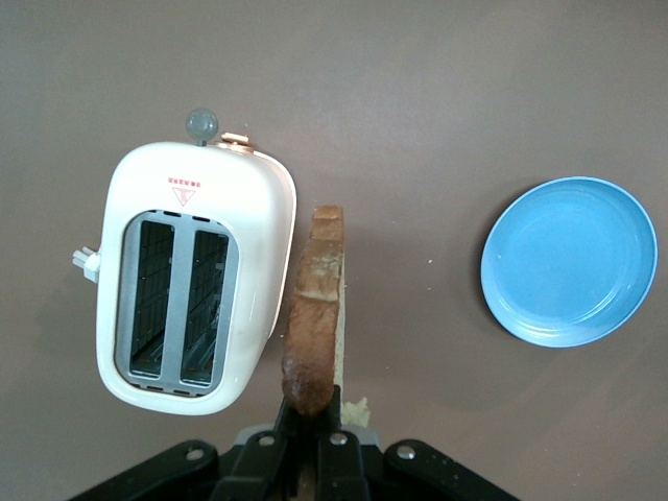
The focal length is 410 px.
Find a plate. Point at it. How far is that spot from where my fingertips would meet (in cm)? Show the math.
Where the fingertips would meet: at (312, 408), depth ≈ 16.4 cm
Plate: at (569, 266), depth ≈ 47.6 cm
Ahead = object depth - fingertip depth = 47.6 - 16.4 = 31.2 cm
Right of the fingertips ≈ 28.5 cm
Down from the fingertips ≈ -4.9 cm
Straight-line distance = sqrt(ahead^2 + right^2 + down^2) = sqrt(31.2^2 + 28.5^2 + (-4.9)^2) = 42.5 cm
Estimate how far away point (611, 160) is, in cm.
45.6
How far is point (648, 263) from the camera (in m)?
0.460
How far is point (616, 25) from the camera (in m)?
0.426
